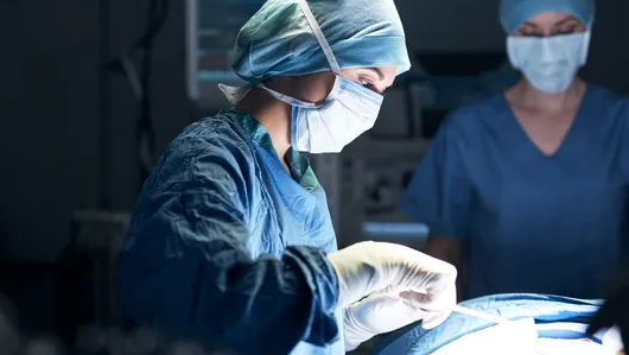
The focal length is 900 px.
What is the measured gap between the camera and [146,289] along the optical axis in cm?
101

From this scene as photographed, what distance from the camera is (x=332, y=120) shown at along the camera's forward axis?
49.4 inches

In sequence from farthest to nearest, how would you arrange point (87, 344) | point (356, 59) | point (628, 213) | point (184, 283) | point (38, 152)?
point (38, 152) > point (628, 213) > point (356, 59) > point (184, 283) > point (87, 344)

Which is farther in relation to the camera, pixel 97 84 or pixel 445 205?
pixel 97 84

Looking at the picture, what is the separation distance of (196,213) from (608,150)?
1.17 meters

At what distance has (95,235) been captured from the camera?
299 centimetres

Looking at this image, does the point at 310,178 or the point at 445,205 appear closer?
the point at 310,178

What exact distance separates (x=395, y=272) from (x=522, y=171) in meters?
0.89

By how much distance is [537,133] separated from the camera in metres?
1.96

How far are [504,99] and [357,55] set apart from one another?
0.86m

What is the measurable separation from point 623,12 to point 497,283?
69.7 inches

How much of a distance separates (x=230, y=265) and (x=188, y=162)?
0.17 m

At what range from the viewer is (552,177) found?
1909 millimetres

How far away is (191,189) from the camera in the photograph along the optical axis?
3.42ft

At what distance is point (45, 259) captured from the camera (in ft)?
11.8

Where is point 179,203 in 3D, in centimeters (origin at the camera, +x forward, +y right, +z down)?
(103, -15, 3)

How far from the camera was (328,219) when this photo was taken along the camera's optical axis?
54.2 inches

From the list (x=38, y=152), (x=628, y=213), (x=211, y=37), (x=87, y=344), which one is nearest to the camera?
(x=87, y=344)

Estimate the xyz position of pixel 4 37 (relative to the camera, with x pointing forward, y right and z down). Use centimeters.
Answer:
(358, -123, -55)

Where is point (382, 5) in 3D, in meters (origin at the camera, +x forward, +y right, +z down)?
(1.30, 0.10, -0.25)

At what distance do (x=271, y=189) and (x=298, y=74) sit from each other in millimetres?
163

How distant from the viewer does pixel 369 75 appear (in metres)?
1.28

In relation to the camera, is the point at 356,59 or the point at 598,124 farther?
the point at 598,124
